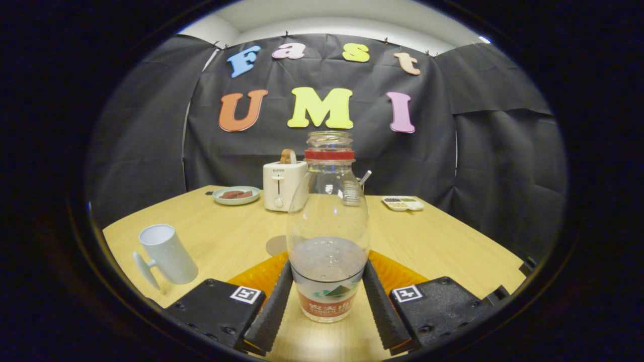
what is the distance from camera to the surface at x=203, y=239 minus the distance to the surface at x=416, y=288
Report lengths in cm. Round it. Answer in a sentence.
The camera's distance to the surface at x=203, y=239 is greater than its distance to the surface at x=416, y=288 by 22 centimeters.
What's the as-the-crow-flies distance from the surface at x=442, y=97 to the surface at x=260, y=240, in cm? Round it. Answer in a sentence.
The straight-line distance between the surface at x=442, y=97 and the surface at x=260, y=240 is 138 centimeters.
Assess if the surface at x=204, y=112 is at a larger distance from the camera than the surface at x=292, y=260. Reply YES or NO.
YES
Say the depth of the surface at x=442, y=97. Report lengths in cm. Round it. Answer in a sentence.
The range from the camera to the surface at x=442, y=97 is 78 centimeters.
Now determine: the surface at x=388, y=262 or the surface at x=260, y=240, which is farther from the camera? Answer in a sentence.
Seen from the camera, of the surface at x=388, y=262 and the surface at x=260, y=240 the further one is the surface at x=260, y=240.
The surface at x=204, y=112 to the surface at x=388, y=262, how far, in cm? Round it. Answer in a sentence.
The actual distance between the surface at x=204, y=112 and the surface at x=388, y=262 is close to 126 centimeters.
